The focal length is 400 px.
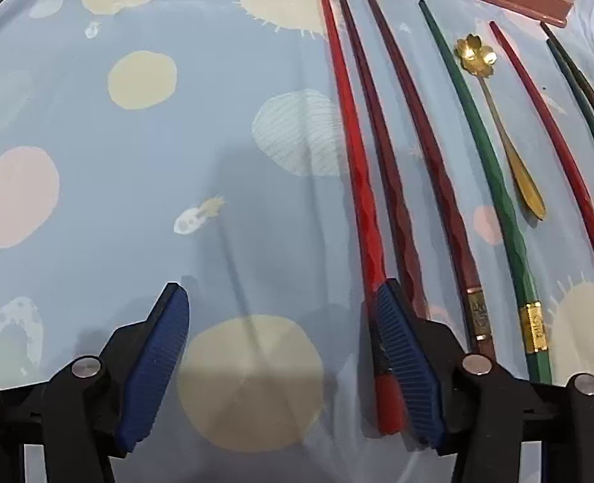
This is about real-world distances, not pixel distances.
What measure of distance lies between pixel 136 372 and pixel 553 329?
0.153 m

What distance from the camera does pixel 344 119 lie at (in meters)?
0.169

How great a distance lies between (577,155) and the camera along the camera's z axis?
0.601 ft

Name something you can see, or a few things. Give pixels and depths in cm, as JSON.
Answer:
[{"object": "gold flower spoon", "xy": [501, 125], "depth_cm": 18.2}, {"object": "red chopstick", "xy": [354, 149], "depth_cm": 16.0}]

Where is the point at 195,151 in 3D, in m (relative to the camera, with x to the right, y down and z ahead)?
(-0.040, -0.035, 0.152)

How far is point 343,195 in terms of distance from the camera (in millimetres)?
153

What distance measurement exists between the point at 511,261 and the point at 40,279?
0.592 ft

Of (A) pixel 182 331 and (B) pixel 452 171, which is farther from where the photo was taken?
(B) pixel 452 171

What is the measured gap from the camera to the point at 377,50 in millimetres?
194

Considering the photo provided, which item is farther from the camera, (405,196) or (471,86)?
(471,86)

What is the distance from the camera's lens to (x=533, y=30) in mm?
233

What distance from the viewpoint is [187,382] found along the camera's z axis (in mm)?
117

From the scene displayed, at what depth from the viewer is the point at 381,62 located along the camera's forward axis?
0.190 metres

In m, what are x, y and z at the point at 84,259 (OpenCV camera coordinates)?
(-0.074, 0.008, 0.126)

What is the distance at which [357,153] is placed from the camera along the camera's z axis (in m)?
0.160

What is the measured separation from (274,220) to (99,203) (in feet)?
0.217

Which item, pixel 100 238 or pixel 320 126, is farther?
pixel 320 126
